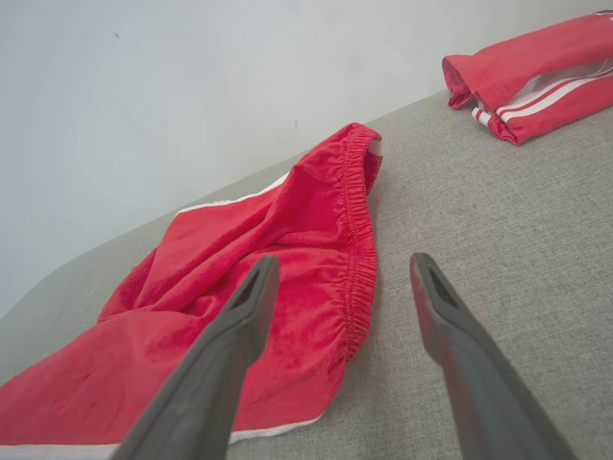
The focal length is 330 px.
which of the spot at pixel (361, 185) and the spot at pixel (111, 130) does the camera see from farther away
spot at pixel (111, 130)
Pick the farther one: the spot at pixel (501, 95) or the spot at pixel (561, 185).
spot at pixel (501, 95)
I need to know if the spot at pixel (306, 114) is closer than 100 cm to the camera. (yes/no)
Yes
